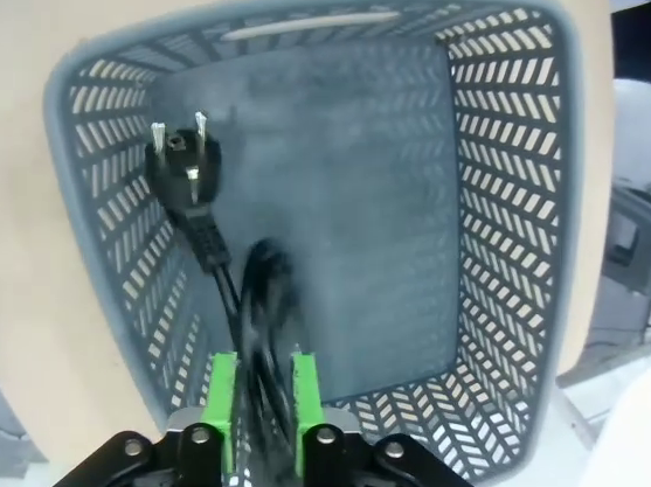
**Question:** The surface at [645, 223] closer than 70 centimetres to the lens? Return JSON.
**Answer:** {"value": false}

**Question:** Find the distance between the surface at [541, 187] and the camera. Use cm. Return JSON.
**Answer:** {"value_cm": 20.3}

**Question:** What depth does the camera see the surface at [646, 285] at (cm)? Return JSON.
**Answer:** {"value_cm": 104.0}

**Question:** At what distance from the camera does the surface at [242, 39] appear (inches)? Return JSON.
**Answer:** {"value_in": 7.1}

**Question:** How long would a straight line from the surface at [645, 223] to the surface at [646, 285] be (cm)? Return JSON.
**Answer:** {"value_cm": 19.1}

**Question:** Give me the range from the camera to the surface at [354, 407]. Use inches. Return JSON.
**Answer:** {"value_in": 13.6}

